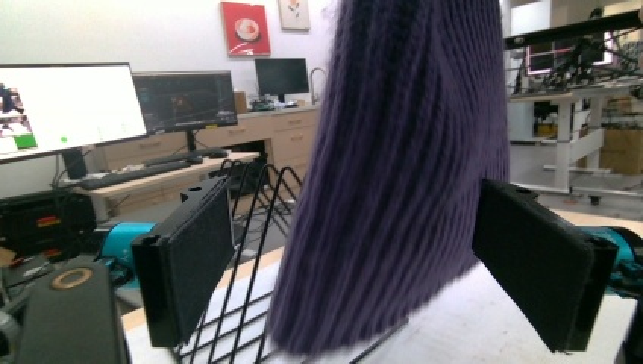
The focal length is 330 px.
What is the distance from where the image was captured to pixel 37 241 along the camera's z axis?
2217 mm

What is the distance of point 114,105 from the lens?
1561mm

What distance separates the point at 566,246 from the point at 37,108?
5.884 feet

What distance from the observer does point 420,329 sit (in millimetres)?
321

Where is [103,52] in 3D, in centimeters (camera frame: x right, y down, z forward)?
(-180.9, -107.3, 270.8)

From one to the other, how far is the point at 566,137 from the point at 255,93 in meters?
2.825

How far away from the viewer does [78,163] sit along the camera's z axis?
1.541 meters

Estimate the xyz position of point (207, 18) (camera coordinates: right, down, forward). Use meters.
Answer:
(-1.129, -1.599, 3.216)

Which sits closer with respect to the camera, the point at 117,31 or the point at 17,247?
the point at 17,247

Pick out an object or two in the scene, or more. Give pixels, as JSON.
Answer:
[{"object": "hat", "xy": [402, 175]}, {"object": "thin black wire rack", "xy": [257, 228]}]

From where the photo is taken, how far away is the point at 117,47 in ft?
9.076

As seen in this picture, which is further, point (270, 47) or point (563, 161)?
point (270, 47)

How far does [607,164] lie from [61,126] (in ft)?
12.829

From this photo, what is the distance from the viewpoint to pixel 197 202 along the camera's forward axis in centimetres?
8.3

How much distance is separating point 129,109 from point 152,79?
24.6 cm

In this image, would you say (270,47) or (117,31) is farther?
(270,47)

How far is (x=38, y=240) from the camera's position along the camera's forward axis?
2220 mm

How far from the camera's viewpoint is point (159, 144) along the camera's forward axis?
2473 mm
